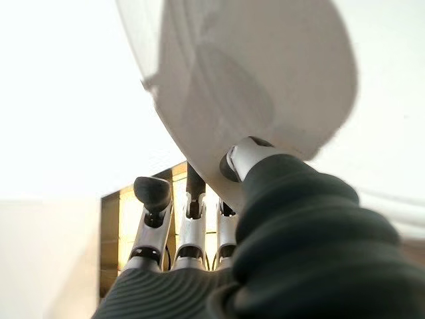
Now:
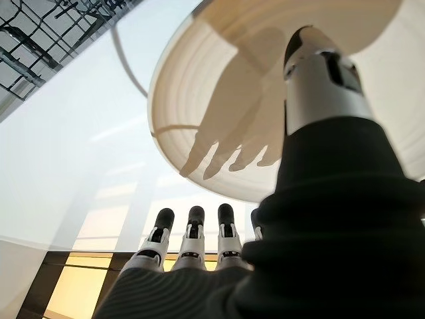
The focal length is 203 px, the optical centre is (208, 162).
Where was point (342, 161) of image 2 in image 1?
on the gripper
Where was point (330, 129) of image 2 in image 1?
on the gripper
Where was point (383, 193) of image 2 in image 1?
on the gripper
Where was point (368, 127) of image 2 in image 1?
on the gripper
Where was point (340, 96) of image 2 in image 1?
moved
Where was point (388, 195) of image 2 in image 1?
on the gripper
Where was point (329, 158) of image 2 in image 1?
on the gripper
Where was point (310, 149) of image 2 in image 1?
on the gripper
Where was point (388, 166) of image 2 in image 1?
on the gripper
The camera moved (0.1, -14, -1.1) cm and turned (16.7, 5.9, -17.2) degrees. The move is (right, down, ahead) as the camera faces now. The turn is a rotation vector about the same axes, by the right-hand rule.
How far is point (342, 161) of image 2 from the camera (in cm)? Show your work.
In image 1: it moves with the camera, so can't triangulate
Depth ≈ 4.9 cm
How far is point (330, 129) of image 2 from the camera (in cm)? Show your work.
In image 1: it moves with the camera, so can't triangulate
Depth ≈ 5.4 cm
